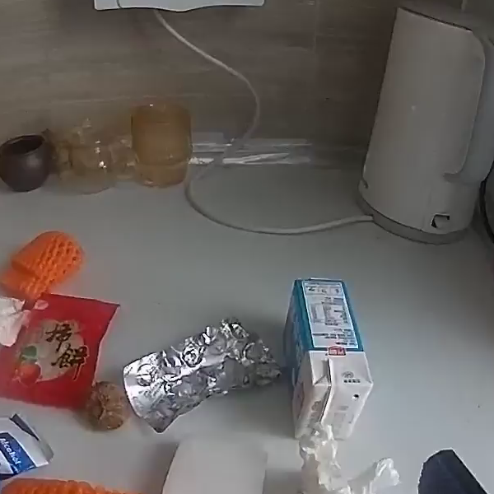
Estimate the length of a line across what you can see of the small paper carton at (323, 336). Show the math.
Actual size ≈ 12.1 cm
Opposite edges: (315, 278), (338, 439)
Apparent size = √((338 - 315)² + (439 - 278)²) = 163 px
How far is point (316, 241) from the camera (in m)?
0.533
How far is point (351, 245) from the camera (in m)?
0.531
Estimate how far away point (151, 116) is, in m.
0.566
